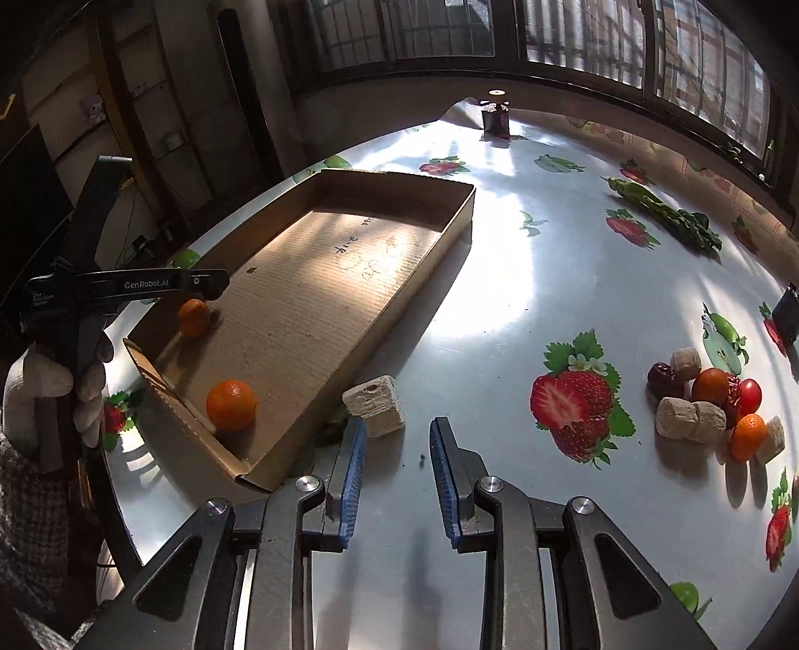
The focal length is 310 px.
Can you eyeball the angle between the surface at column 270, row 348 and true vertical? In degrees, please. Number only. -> 89
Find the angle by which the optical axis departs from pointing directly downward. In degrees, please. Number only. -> 41
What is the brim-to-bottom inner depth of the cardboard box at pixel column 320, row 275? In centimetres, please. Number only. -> 3
